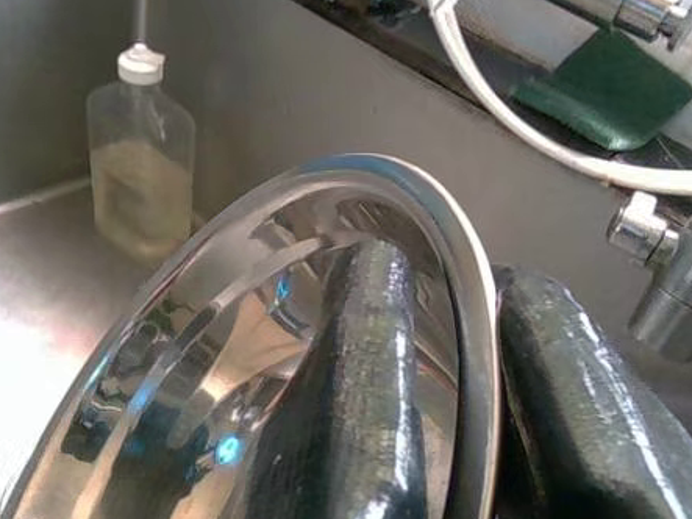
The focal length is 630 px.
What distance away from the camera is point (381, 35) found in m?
0.368

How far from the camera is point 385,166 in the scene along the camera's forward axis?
0.129 metres

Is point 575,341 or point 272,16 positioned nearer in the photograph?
point 575,341

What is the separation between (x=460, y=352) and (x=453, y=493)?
1.8 cm

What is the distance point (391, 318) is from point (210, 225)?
0.110 metres

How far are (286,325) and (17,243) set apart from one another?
15.83 inches

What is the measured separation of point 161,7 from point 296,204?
393 millimetres

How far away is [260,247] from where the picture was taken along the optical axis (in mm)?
169

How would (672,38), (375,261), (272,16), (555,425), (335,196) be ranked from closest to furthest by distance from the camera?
1. (555,425)
2. (375,261)
3. (335,196)
4. (672,38)
5. (272,16)

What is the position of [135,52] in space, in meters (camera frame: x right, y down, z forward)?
(-0.141, -0.138, 0.414)

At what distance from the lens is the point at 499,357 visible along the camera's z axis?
0.248ft

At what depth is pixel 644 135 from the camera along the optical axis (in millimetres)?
316

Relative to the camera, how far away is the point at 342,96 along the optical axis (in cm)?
40.1

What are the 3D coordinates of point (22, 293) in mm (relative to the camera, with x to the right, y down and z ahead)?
(-241, 25, 462)

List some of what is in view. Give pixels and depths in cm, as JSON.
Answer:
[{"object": "small bottle", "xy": [144, 149], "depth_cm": 44.9}]

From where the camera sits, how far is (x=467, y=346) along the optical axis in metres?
0.077

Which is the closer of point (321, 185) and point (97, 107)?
point (321, 185)

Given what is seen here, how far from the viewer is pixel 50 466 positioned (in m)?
0.169
